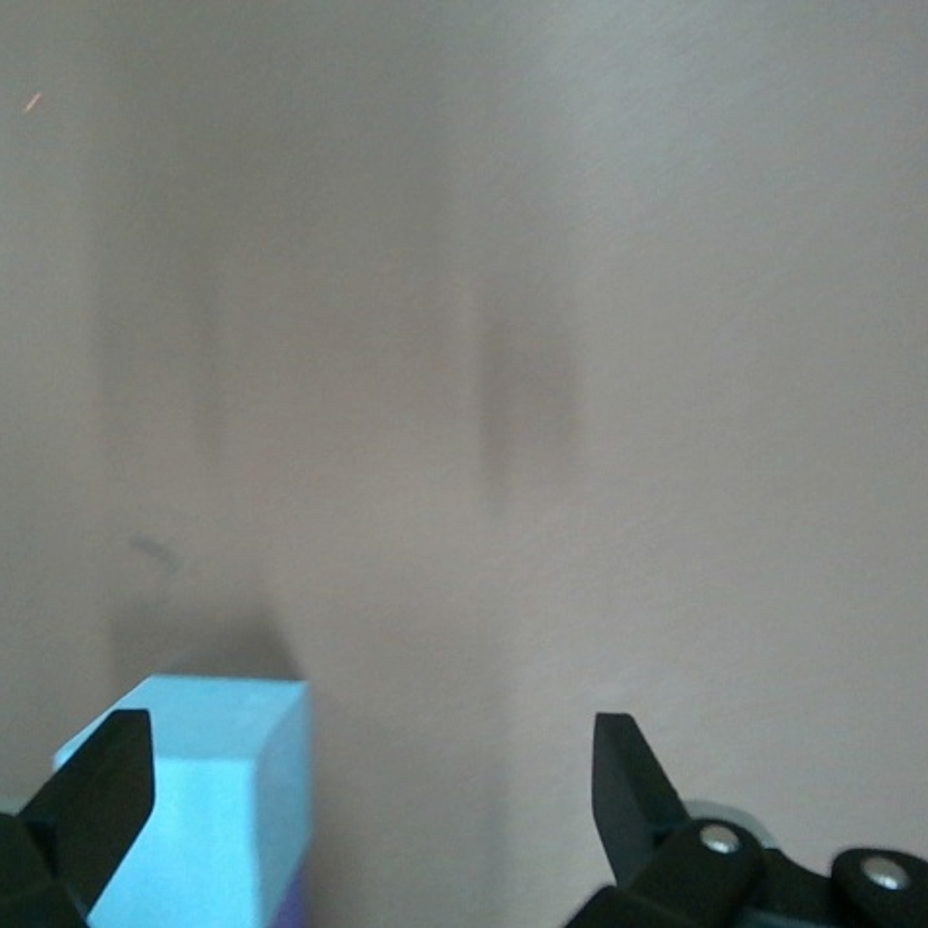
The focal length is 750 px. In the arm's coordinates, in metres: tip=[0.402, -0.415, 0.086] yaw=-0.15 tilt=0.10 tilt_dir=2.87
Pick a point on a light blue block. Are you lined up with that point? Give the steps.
Light blue block: at (213, 861)
Spot straight below the gripper: (417, 631)
Gap right in the picture ≈ -0.052 m
Gap up in the picture ≈ -0.049 m
Picture right, in the arm's axes = (cos(yaw), sin(yaw)) = (cos(-0.15), sin(-0.15)) = (0.989, -0.149)
Picture up, in the arm's axes = (-sin(yaw), cos(yaw)) = (0.149, 0.989)
Move = gap right × picture right + gap up × picture up = -0.052 × (0.989, -0.149) + (-0.049) × (0.149, 0.989) = (-0.059, -0.041) m
Target = tip + move = (0.402, -0.415) + (-0.059, -0.041) = (0.343, -0.456) m
Length of the move = √((-0.059)² + (-0.041)²) = 0.072 m
Lined up (within 0.02 m)? 0.072 ≥ 0.02, so no
